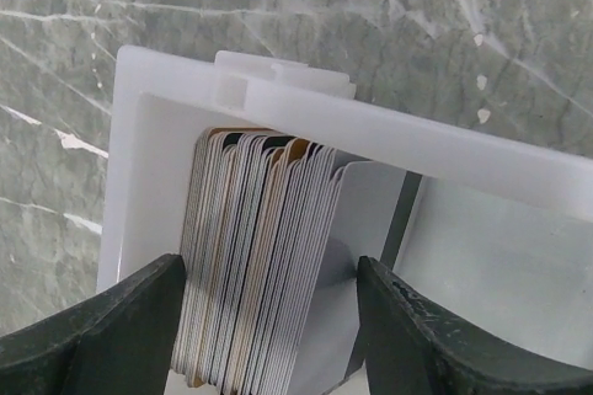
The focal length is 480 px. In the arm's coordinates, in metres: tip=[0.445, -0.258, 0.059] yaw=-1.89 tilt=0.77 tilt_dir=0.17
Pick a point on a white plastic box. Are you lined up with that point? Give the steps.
White plastic box: at (551, 247)
Spot straight below the gripper: (293, 271)
Offset right in the image ≈ 0.072 m
Offset up in the image ≈ 0.004 m
Image right, in the arm's axes = (cos(yaw), sin(yaw)) = (cos(-1.89), sin(-1.89)) = (-0.314, -0.949)
Image up, in the arm's axes = (-sin(yaw), cos(yaw)) = (0.949, -0.314)
Move = offset right · image right + offset up · image up = 0.072 · (-0.314, -0.949) + 0.004 · (0.949, -0.314) = (-0.019, -0.070) m
New position = tip + move = (0.445, -0.258) + (-0.019, -0.070) = (0.426, -0.328) m
Length of the move = √((-0.019)² + (-0.070)²) = 0.073 m
Lined up (within 0.02 m)? 0.073 ≥ 0.02, so no
